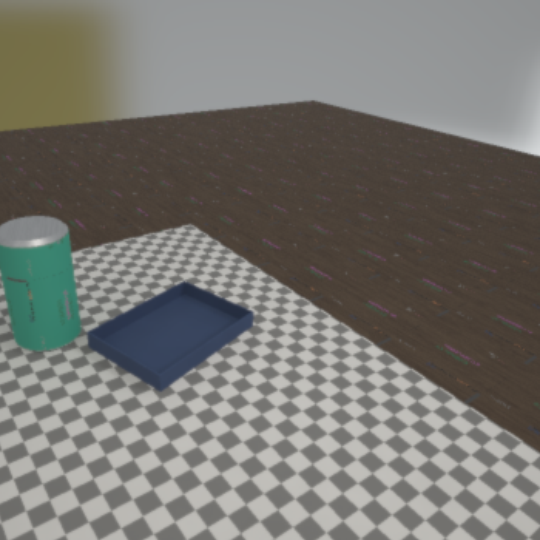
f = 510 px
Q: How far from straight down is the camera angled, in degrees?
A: 62
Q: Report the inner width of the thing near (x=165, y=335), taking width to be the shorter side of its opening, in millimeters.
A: 100
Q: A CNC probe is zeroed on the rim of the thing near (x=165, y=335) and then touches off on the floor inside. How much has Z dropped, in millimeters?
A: 17
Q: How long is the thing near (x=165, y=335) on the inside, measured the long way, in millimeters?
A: 138
